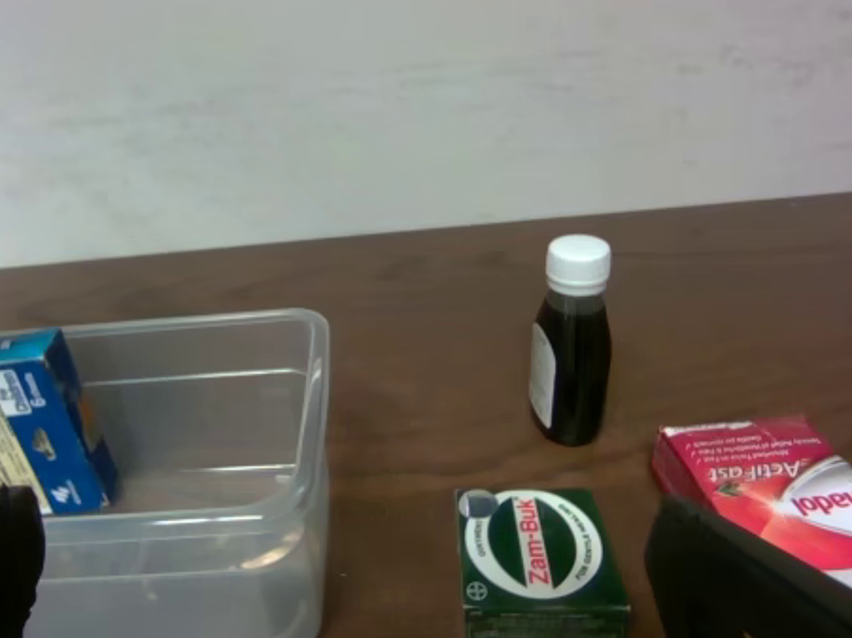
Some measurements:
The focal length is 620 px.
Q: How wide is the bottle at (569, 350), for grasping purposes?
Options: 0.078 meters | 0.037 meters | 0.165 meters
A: 0.037 meters
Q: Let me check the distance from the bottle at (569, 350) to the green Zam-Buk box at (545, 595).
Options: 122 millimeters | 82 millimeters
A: 122 millimeters
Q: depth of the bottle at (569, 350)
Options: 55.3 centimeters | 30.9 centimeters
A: 30.9 centimeters
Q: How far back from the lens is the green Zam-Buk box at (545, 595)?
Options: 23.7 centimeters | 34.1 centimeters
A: 23.7 centimeters
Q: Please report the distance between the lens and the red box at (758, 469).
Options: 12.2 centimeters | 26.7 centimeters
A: 26.7 centimeters
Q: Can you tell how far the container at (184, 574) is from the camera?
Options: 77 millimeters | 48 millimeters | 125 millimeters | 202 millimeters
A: 202 millimeters
